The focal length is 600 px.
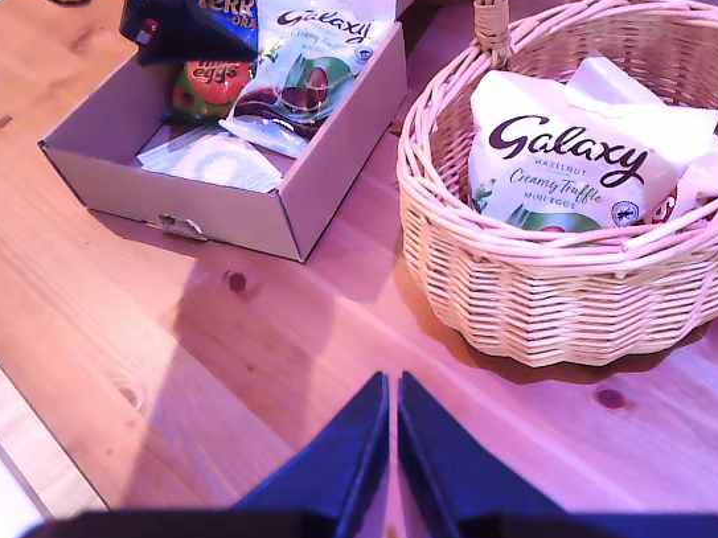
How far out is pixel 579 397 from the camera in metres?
0.325

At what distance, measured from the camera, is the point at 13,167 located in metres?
0.535

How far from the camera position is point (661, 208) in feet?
0.929

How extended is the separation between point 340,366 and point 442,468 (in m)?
0.275

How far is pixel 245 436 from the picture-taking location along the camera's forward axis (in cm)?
34.4

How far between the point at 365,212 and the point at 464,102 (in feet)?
0.396

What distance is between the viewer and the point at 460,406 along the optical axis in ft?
1.093

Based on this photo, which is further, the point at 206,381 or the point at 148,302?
the point at 148,302

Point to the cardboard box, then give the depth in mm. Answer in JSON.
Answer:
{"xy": [336, 169], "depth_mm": 422}

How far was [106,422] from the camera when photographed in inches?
14.33

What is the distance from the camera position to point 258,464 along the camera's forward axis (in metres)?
0.332

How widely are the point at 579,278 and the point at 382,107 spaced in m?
0.268

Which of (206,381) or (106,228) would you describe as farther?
(106,228)

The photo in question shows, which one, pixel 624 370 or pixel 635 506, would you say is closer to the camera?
pixel 635 506

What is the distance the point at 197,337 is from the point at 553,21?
0.960 feet

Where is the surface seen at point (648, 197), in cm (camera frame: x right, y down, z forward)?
(14.0, -3.4, 28.4)

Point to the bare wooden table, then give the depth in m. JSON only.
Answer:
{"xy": [111, 303], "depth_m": 0.421}

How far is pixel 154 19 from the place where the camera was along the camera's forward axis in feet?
1.286

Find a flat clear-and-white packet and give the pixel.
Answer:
(217, 160)

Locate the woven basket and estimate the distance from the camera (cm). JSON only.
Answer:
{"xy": [573, 276], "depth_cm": 24.6}

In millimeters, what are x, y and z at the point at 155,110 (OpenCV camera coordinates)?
(-174, -136, 521)
